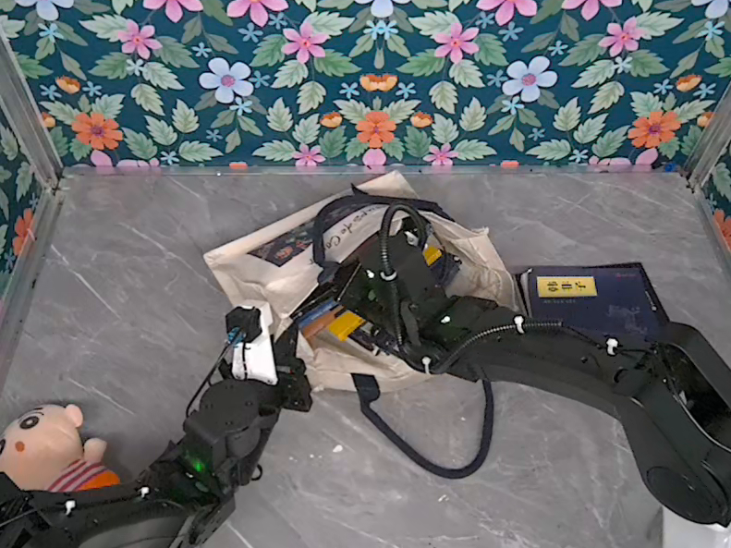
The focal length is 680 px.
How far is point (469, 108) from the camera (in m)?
1.168
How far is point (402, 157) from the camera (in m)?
1.247
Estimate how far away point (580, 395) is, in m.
0.566
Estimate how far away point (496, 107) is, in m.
1.167
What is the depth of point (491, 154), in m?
1.245
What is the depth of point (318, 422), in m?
0.930
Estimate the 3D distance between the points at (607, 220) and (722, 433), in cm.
68.3
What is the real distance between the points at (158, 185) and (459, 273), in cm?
55.7
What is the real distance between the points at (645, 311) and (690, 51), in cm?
42.6
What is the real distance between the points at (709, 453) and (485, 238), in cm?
42.5
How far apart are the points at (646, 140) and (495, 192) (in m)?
0.294
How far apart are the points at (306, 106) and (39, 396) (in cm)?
61.3
